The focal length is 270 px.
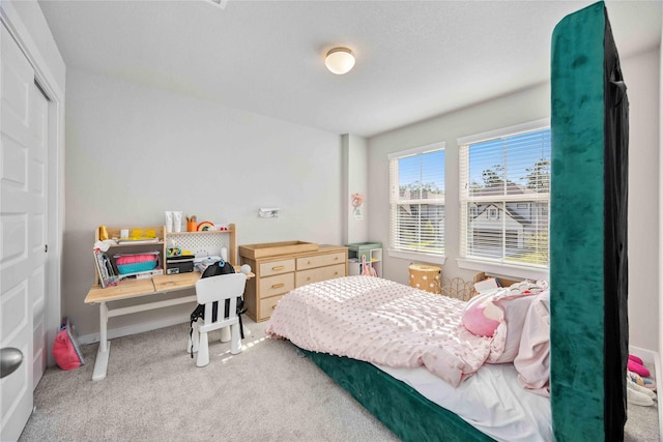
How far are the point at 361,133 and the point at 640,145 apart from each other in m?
3.20

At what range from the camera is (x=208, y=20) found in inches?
76.4

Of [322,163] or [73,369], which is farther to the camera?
[322,163]

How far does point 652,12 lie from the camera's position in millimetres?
1866

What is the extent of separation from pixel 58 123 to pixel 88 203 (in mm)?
736

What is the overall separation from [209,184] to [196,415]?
2407 millimetres

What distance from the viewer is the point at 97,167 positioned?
105 inches

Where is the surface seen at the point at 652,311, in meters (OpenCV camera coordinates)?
(2.72, 0.76, 2.32)

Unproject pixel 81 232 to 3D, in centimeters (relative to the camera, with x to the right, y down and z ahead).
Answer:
(-238, 11, 261)

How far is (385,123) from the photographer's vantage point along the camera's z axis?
4098 millimetres

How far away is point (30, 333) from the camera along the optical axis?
5.24 feet

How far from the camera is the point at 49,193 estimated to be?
7.20ft

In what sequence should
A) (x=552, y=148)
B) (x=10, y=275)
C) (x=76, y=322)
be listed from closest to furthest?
(x=552, y=148), (x=10, y=275), (x=76, y=322)

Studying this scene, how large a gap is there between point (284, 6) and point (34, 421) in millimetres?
2996

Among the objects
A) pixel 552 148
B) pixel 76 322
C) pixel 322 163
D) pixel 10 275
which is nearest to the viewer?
pixel 552 148

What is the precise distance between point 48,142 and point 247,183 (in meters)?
1.85

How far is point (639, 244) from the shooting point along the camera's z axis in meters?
2.35

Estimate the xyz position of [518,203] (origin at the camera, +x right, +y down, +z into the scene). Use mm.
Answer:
(2168, -204, 3176)

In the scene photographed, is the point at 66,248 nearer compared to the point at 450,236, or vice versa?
the point at 66,248

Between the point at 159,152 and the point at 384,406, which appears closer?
the point at 384,406

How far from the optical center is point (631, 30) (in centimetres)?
205

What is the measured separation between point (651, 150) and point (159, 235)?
461cm

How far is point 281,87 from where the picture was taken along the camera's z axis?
115 inches
